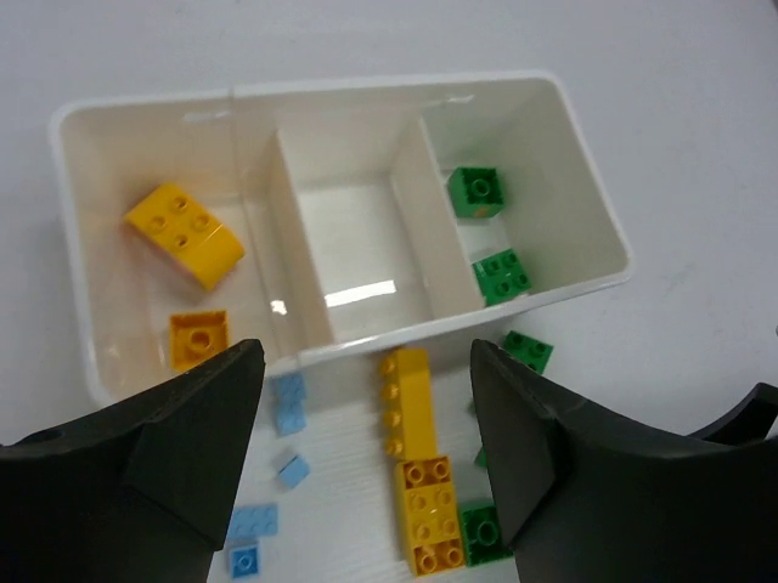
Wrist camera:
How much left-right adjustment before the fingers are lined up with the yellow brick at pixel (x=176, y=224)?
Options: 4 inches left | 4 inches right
4 inches left
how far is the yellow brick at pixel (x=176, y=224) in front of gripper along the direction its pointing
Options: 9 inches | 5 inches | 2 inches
5 inches
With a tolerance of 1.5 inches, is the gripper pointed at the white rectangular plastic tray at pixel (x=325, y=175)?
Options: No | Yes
No
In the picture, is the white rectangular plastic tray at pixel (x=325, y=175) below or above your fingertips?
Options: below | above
above
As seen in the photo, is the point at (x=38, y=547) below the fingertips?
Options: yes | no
yes
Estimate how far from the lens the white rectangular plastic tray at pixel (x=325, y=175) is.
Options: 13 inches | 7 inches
13 inches
